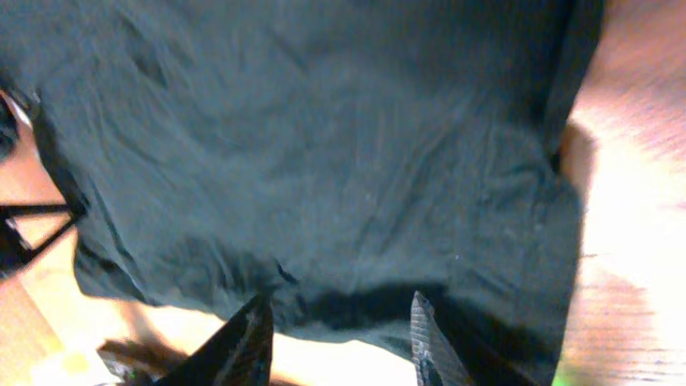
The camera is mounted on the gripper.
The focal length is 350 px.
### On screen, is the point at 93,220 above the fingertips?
Yes.

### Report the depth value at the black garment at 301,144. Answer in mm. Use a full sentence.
The depth of the black garment at 301,144 is 194 millimeters.

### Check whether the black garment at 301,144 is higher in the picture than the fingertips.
Yes.

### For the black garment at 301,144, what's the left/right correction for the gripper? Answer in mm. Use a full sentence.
Taken left-right from the claw, the black garment at 301,144 is located 22 millimeters to the left.

